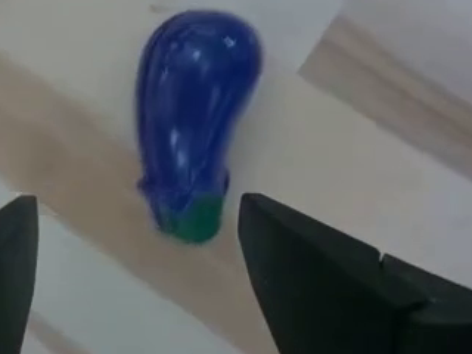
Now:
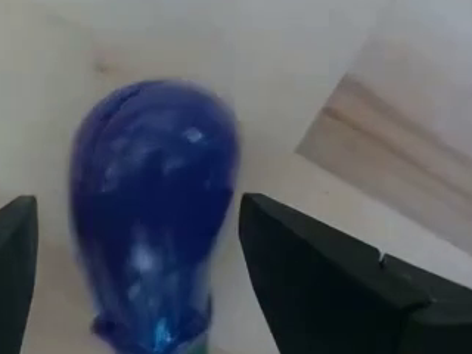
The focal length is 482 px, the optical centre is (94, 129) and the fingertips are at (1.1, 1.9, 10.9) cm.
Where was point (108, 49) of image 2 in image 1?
out of view
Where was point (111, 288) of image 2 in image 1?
[155, 155]
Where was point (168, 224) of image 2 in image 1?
[201, 110]
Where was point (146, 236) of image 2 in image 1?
[185, 119]
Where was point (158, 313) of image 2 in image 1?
[186, 163]
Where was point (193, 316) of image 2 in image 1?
[212, 179]
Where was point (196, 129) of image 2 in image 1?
[230, 39]
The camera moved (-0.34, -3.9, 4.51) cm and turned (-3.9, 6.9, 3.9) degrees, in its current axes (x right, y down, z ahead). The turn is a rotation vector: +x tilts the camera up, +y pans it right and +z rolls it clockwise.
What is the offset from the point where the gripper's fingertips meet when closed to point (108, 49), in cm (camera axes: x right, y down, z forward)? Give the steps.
Match in image 1: out of view, so can't triangulate
Depth: about 11.9 cm
Right of the camera = (x - centre x) * depth / focal length = (108 - 94) * 11.9 / 482 = 0.3 cm
Down from the camera = (y - centre y) * depth / focal length = (49 - 129) * 11.9 / 482 = -2.0 cm
Offset = (right, down, depth) - fingertips = (0.3, -2.0, 11.9) - (1.1, 1.9, 10.9) = (-0.8, -3.9, 1.0) cm
Is that point where the fingertips would close? no
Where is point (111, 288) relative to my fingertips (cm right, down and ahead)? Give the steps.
Match in image 1: (155, 155)
Lens distortion: small
With the camera's turn undone = (155, 155) rotated by (3.9, -6.9, -3.9) degrees = (97, 120)
Disparity in y = 120 - 288 = -168 px
Pixels from centre = 120 - 129 = -9 px
Depth = (focal length * move down - pixels from centre * move ahead) / disparity = (482 * (-3.9) - (-9) * 4.51) / (-168) = (-1879.8 - (-40.59)) / (-168) = -1839.21 / (-168) = 10.9 cm
Right of the camera = (x - centre x) * depth / focal length = (111 - 94) * 10.9 / 482 = 0.4 cm
Down from the camera = (y - centre y) * depth / focal length = (288 - 129) * 10.9 / 482 = 3.6 cm
Offset = (right, down, depth) - fingertips = (0.4, 3.6, 10.9) - (1.1, 1.9, 10.9) = (-0.7, 1.7, 0.0) cm
Is that point where the fingertips would close? maybe
